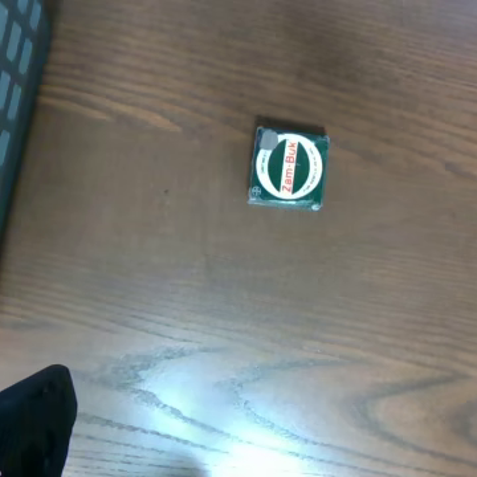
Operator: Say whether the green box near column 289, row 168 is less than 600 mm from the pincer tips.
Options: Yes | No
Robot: Yes
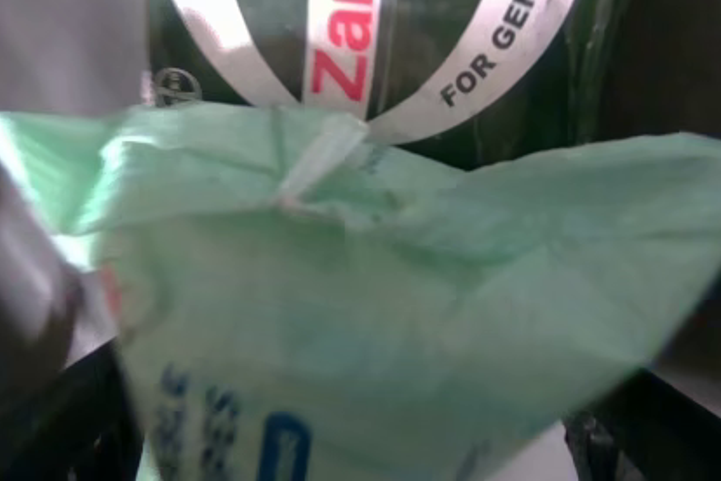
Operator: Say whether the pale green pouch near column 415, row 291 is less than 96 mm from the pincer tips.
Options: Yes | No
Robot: Yes
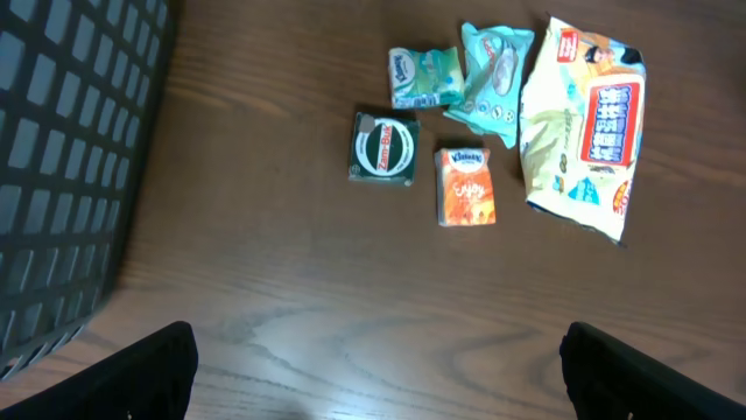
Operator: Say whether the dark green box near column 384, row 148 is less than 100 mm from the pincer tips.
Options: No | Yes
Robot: No
